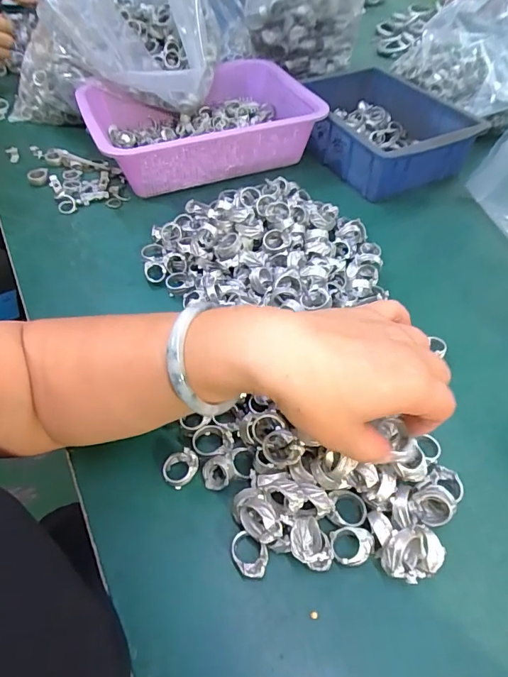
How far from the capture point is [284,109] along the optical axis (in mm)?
598

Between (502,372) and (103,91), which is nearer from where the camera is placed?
(502,372)

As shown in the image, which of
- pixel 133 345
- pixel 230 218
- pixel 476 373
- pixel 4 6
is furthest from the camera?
pixel 4 6

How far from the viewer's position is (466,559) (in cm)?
27.7

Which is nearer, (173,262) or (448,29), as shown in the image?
(173,262)

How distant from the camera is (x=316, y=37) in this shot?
25.46 inches

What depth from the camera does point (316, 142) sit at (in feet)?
1.963

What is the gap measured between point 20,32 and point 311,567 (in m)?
1.066

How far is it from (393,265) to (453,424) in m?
0.209

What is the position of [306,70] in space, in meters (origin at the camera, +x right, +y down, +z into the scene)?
(0.087, -0.442, 0.675)

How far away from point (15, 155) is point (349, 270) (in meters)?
0.512

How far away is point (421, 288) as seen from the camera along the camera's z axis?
1.447 ft

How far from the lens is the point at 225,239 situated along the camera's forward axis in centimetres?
43.2

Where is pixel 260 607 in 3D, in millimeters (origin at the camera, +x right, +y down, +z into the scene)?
(4, 172, 262)

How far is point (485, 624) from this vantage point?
0.256 m

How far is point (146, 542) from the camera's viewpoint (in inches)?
11.20

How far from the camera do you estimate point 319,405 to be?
0.658ft

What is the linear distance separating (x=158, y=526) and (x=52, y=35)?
632mm

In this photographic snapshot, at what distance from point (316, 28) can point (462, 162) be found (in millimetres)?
315

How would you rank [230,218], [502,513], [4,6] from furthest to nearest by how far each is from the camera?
[4,6] → [230,218] → [502,513]

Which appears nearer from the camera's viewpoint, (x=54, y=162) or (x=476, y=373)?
(x=476, y=373)

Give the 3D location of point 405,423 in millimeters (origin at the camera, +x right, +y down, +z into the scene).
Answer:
(96, 54, 260)

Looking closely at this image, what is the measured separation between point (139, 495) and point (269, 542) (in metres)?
0.103
